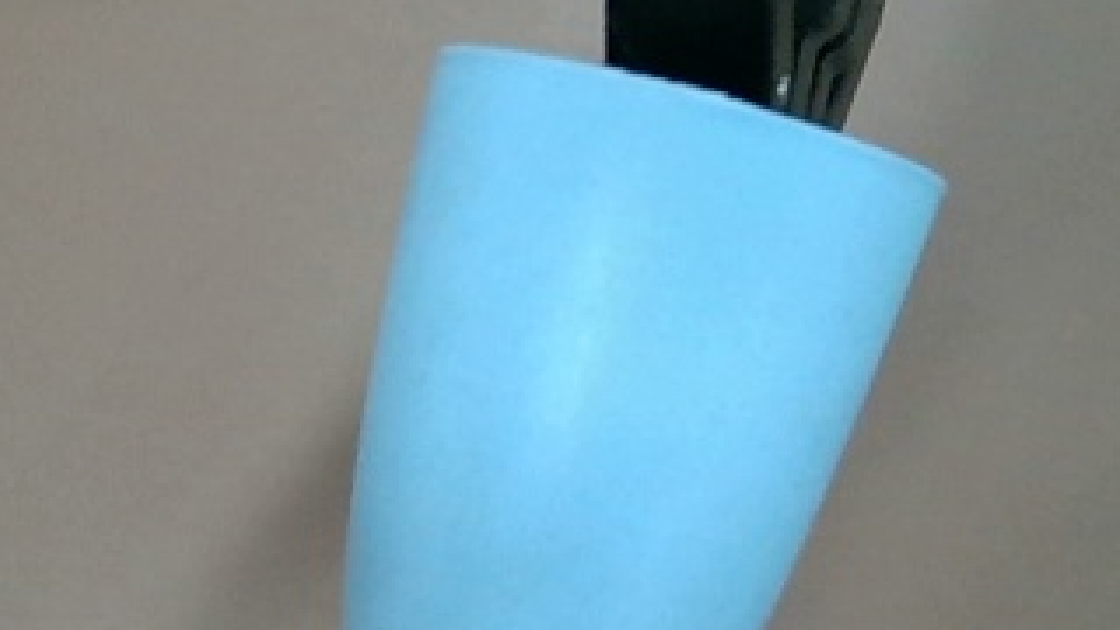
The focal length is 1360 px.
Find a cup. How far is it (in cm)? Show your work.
Location: (652, 274)
Edges: (372, 379), (810, 525)
Span in pixels = √((810 − 372)² + (525 − 379)²) = 462 px
Physical span ≈ 8.5 cm
Depth = focal length × physical span / span in pixels = 1360 × 8.5 / 462 = 25.0 cm
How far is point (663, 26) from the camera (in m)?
0.284
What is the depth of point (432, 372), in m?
0.246
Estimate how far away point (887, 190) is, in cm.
23.5
